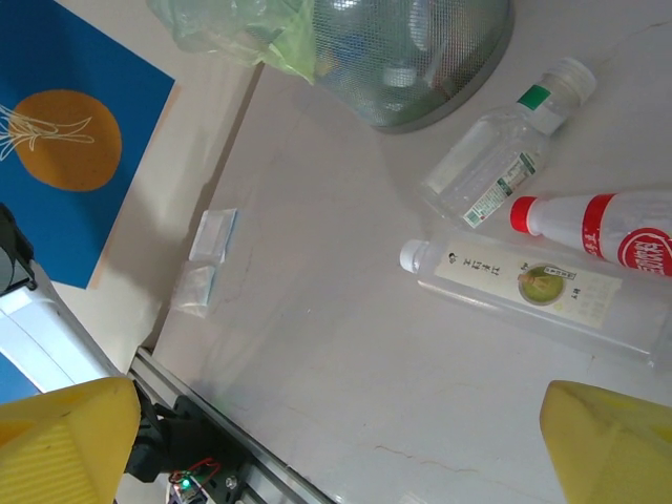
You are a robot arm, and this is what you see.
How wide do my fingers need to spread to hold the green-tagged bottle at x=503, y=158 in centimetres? 6.5 centimetres
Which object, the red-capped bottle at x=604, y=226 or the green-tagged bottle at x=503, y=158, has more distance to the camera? the green-tagged bottle
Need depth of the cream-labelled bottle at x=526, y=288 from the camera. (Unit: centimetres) 27.8 centimetres
